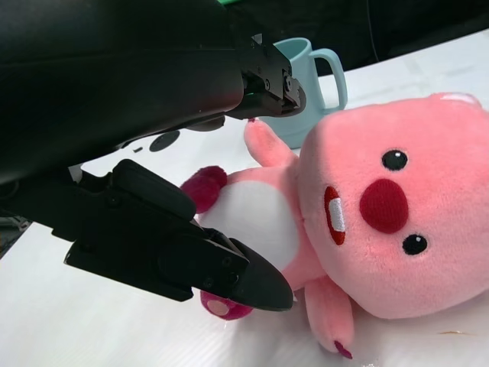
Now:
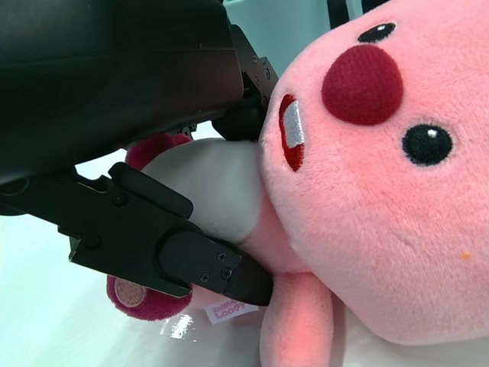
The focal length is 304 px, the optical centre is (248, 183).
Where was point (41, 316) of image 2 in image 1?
[153, 344]
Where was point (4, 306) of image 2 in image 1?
[115, 339]
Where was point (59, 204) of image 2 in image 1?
on the gripper
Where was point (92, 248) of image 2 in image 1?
on the gripper
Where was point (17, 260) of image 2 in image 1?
[109, 303]
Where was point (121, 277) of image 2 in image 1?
on the gripper
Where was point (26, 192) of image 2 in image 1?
on the gripper
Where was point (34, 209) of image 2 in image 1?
on the gripper
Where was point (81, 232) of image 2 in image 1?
on the gripper
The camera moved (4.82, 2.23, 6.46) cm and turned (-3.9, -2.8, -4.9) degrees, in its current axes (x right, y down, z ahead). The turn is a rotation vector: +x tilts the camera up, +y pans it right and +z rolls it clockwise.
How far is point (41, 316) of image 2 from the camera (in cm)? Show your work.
Same point in image 1: (153, 344)
Lens distortion: small
With the camera's turn undone = (153, 344) rotated by (3.9, 2.8, 4.9) degrees = (160, 309)
Disparity in x = 160 − 41 = 119 px
Pixels from centre = 160 − 248 = -88 px
Depth = (focal length × move right − pixels from centre × move ahead) / disparity = (304 × 4.82 − (-88) × 6.46) / 119 = (1465.28 − (-568.48)) / 119 = 2033.76 / 119 = 17.1 cm
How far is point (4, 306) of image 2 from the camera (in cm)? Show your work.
Same point in image 1: (115, 339)
Lens distortion: small
With the camera's turn undone = (115, 339) rotated by (3.9, 2.8, 4.9) degrees = (125, 300)
Disparity in x = 125 − 4 = 121 px
Pixels from centre = 125 − 248 = -123 px
Depth = (focal length × move right − pixels from centre × move ahead) / disparity = (304 × 4.82 − (-123) × 6.46) / 121 = (1465.28 − (-794.58)) / 121 = 2259.86 / 121 = 18.7 cm
